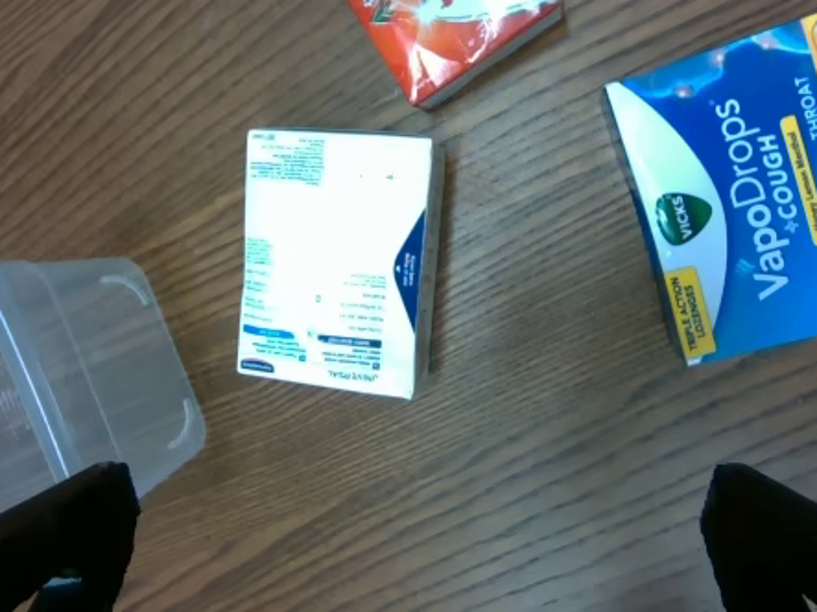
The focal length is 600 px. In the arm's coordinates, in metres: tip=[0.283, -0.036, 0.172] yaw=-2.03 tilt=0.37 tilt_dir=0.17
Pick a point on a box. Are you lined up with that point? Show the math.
Box: pixel (768, 212)
Where the gripper would land: (504, 303)
Error right in the image: about 0.096 m
Error up in the image: about 0.042 m
Image right, in the arm's axes = (cos(yaw), sin(yaw)) = (cos(-2.03), sin(-2.03)) = (-0.443, -0.896)
Image up, in the arm's axes = (-sin(yaw), cos(yaw)) = (0.896, -0.443)
Move = error right * image right + error up * image up = 0.096 * (-0.443, -0.896) + 0.042 * (0.896, -0.443) = (-0.005, -0.105) m
Goal = tip + move = (0.283, -0.036) + (-0.005, -0.105) = (0.278, -0.141) m
Length of the move = sqrt((-0.005)^2 + (-0.105)^2) = 0.105 m
Lined up (within 0.02 m)? 0.105 >= 0.02, so no
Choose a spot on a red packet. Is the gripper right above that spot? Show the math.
Red packet: pixel (450, 4)
Where the gripper would land: (504, 303)
Error right in the image: about -0.021 m
Error up in the image: about 0.122 m
Image right, in the arm's axes = (cos(yaw), sin(yaw)) = (cos(-2.03), sin(-2.03)) = (-0.443, -0.896)
Image up, in the arm's axes = (-sin(yaw), cos(yaw)) = (0.896, -0.443)
Move = error right * image right + error up * image up = -0.021 * (-0.443, -0.896) + 0.122 * (0.896, -0.443) = (0.119, -0.035) m
Goal = tip + move = (0.283, -0.036) + (0.119, -0.035) = (0.402, -0.071) m
Length of the move = sqrt(0.119^2 + (-0.035)^2) = 0.124 m
Lined up (within 0.02 m)? 0.124 >= 0.02, so no
